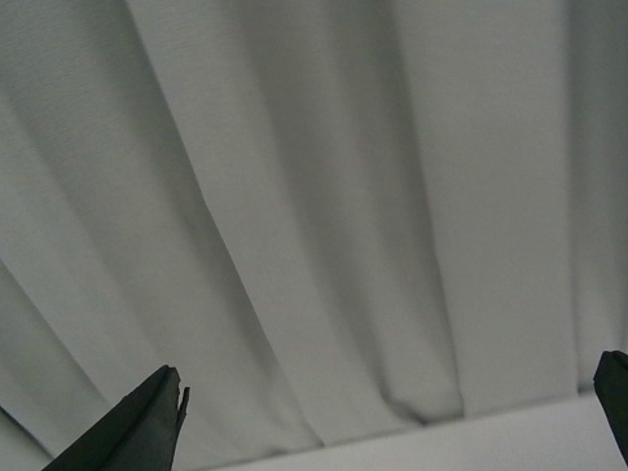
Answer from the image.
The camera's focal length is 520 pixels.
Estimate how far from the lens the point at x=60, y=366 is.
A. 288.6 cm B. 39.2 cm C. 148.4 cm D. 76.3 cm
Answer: B. 39.2 cm
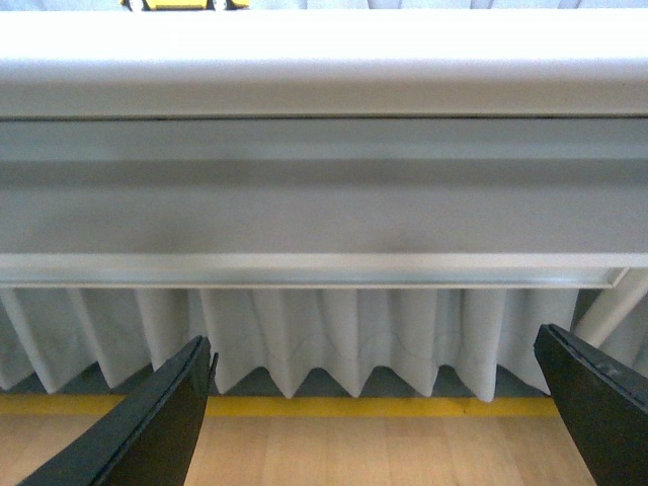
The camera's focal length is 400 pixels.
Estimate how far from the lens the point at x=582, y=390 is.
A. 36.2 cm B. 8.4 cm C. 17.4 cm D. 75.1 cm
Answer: B. 8.4 cm
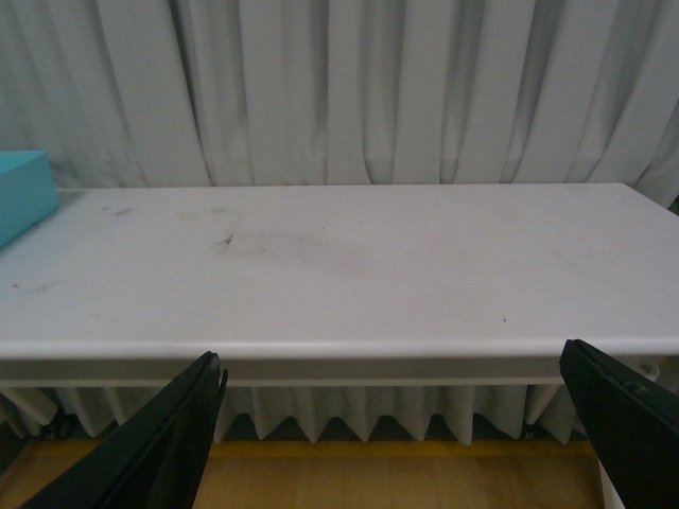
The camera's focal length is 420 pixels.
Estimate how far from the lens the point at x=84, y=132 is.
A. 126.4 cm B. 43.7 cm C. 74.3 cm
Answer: C. 74.3 cm
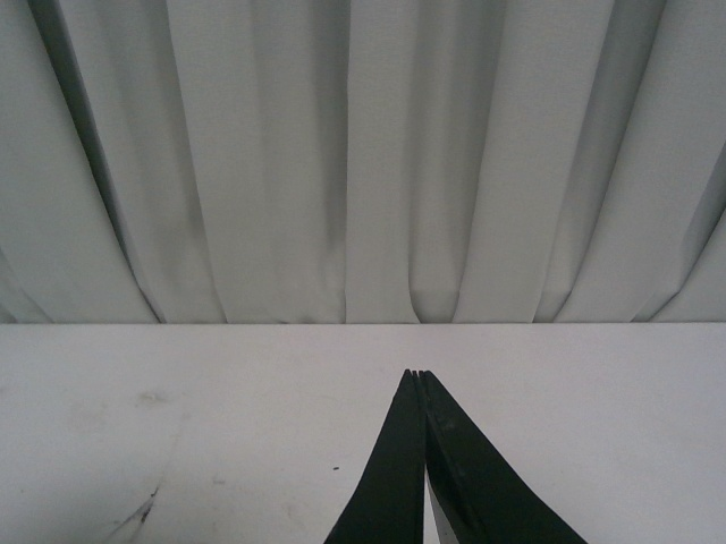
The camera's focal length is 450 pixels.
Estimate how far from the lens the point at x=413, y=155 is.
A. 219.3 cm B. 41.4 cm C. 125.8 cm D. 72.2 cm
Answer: B. 41.4 cm
